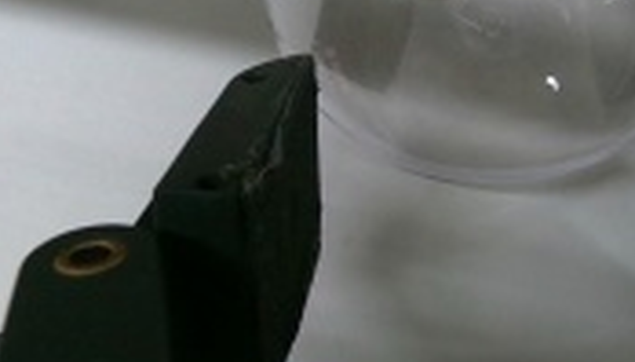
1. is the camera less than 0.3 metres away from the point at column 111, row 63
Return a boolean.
true
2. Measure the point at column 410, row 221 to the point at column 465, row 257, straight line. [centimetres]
about 1.0 centimetres
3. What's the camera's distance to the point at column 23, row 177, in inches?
about 5.5 inches
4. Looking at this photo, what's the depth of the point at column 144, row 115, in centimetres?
about 14.1 centimetres
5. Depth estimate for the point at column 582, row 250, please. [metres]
about 0.115 metres
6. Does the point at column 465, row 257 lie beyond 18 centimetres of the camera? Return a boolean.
false
